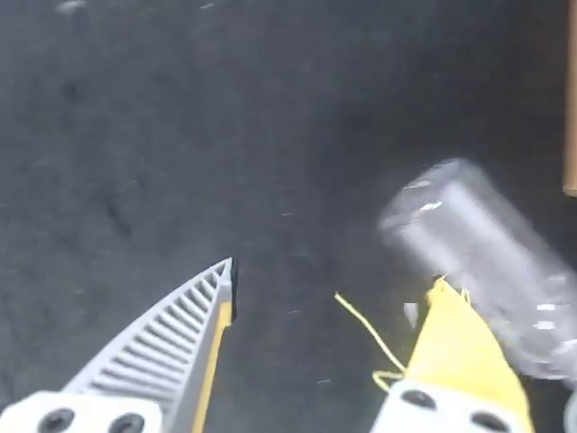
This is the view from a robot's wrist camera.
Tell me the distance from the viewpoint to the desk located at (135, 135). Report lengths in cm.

19.2 cm

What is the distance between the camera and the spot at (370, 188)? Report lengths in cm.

18.3 cm

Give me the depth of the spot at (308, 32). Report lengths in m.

0.176 m

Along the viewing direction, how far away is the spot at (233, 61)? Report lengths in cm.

18.1 cm

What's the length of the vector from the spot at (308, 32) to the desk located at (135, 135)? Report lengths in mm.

91 mm

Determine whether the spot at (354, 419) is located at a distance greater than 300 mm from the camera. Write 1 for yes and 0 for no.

0

